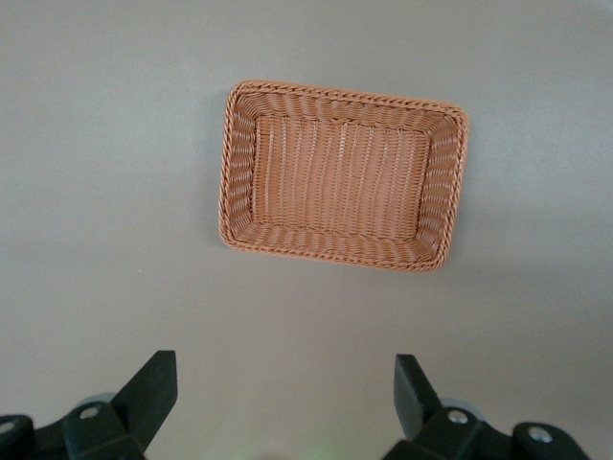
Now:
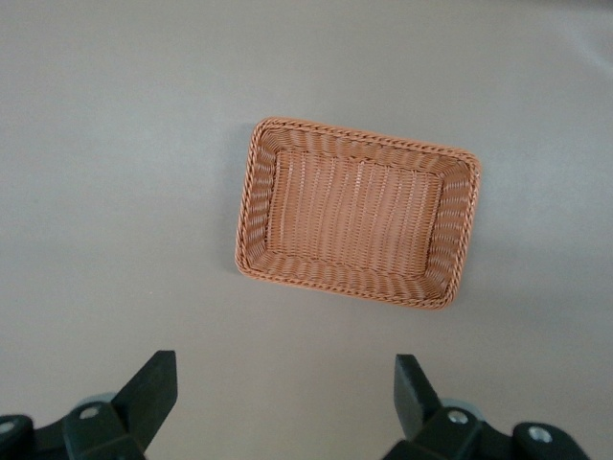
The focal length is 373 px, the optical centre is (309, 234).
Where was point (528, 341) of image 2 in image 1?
[524, 300]
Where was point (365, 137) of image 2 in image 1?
[345, 96]
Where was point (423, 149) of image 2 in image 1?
[407, 105]
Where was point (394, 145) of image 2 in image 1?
[375, 102]
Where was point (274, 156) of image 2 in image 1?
[253, 123]
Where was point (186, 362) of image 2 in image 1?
[181, 337]
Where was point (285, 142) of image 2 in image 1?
[264, 107]
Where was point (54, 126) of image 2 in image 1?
[25, 104]
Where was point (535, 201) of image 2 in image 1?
[529, 155]
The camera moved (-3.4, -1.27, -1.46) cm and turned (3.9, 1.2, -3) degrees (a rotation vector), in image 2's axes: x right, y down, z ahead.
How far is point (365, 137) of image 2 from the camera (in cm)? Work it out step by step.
Match in image 1: (345, 96)
Lens distortion: small
Without the rotation = (345, 96) rotated by (-3.9, -1.2, 3) degrees = (343, 126)
Shift in x = 343 − 365 = -22 px
Pixels from centre = 343 − 309 = 34 px
Depth = (focal length × move right − pixels from centre × move ahead) / shift = (373 × (-3.4) − 34 × (-1.46)) / (-22) = (-1268.2 − (-49.64)) / (-22) = -1218.56 / (-22) = 55.4 cm
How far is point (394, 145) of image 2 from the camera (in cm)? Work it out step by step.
Match in image 1: (375, 102)
Lens distortion: small
Without the rotation = (375, 102) rotated by (-3.9, -1.2, 3) degrees = (372, 134)
Shift in x = 372 − 394 = -22 px
Pixels from centre = 372 − 309 = 63 px
Depth = (focal length × move right − pixels from centre × move ahead) / shift = (373 × (-3.4) − 63 × (-1.46)) / (-22) = (-1268.2 − (-91.98)) / (-22) = -1176.22 / (-22) = 53.5 cm
